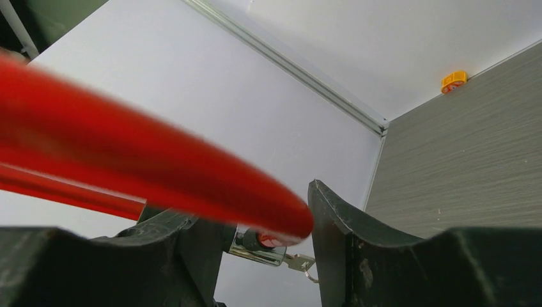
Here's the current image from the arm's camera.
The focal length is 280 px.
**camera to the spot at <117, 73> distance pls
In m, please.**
~0.717 m

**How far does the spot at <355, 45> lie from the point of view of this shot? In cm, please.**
~78.2 cm

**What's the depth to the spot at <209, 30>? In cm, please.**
~86.8 cm

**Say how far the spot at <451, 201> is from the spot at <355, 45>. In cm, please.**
~48.3 cm

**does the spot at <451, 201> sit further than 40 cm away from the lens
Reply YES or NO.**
YES

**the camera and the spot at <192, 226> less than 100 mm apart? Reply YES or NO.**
YES

